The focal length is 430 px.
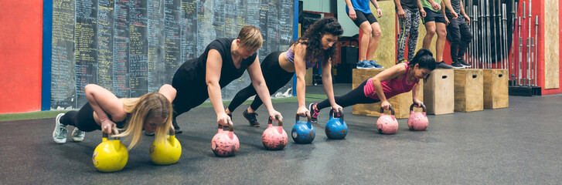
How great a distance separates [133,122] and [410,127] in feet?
7.70

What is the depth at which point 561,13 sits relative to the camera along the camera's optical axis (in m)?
8.74

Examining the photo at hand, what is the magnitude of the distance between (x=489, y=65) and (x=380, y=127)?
5.85 metres

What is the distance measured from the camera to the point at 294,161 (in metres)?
2.35

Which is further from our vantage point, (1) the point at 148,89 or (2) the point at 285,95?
(2) the point at 285,95

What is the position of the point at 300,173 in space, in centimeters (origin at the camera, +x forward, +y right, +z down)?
(206, 9, 39)

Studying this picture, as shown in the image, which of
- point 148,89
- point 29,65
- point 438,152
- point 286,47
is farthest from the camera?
point 286,47

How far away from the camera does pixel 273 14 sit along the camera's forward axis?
7371 mm

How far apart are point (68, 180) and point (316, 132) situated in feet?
6.71

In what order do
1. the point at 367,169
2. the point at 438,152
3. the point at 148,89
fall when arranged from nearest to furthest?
the point at 367,169 < the point at 438,152 < the point at 148,89

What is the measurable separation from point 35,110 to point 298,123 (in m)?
3.73

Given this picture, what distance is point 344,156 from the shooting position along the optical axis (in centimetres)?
246

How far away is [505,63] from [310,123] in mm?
6560

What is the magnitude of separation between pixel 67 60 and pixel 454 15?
4.80 metres

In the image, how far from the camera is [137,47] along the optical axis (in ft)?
19.3

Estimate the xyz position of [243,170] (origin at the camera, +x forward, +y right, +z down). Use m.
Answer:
(2.12, -0.19, 0.39)

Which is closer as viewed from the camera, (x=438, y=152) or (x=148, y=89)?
(x=438, y=152)

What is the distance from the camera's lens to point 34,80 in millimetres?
5051

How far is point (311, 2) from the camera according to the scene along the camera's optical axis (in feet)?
42.2

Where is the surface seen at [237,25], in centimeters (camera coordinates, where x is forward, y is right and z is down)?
(692, -70, -108)

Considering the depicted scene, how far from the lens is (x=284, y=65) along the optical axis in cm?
354

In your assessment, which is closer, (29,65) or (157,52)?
(29,65)

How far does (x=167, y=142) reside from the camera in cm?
227
